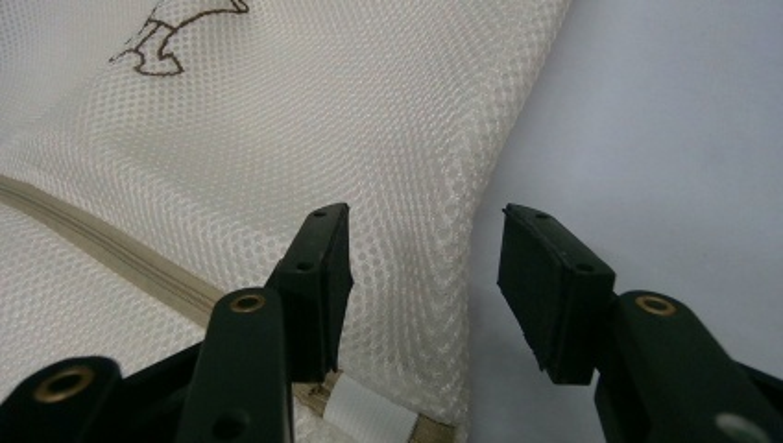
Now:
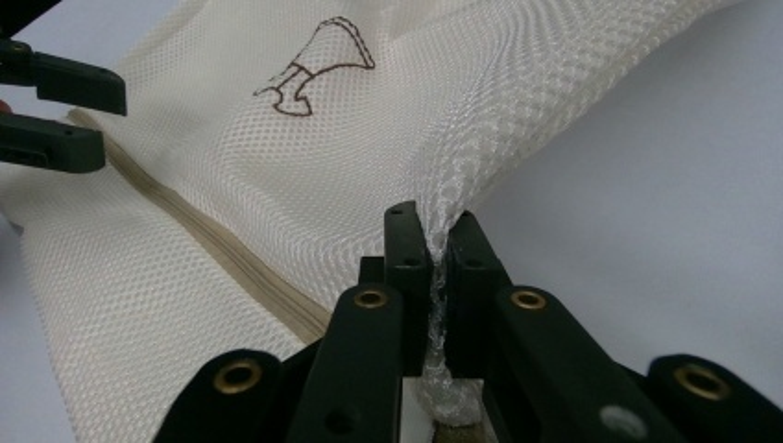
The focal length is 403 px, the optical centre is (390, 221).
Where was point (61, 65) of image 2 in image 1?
moved
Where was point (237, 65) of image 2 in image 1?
[83, 31]
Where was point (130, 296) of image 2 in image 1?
out of view
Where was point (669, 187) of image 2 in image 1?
[553, 73]
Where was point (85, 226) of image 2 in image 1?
out of view
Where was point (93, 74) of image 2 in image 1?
moved
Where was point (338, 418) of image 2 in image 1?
on the gripper
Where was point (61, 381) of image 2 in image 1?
out of view
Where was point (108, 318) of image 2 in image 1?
out of view
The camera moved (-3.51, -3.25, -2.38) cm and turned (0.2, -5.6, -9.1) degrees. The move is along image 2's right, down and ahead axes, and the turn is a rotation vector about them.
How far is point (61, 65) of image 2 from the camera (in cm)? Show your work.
In image 1: it moved, so can't triangulate
Depth by eye ≈ 20.0 cm
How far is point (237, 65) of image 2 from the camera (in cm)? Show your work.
In image 1: (83, 31)
Lens distortion: small
With the camera's turn undone = (83, 31) rotated by (-0.2, 5.6, 9.1) degrees = (172, 4)
Disparity in x = 172 - 237 = -65 px
Pixels from centre = 172 - 390 = -218 px
Depth = (focal length × move right - pixels from centre × move ahead) / disparity = (403 × (-3.51) - (-218) × (-2.38)) / (-65) = (-1414.53 - 518.84) / (-65) = -1933.37 / (-65) = 29.7 cm
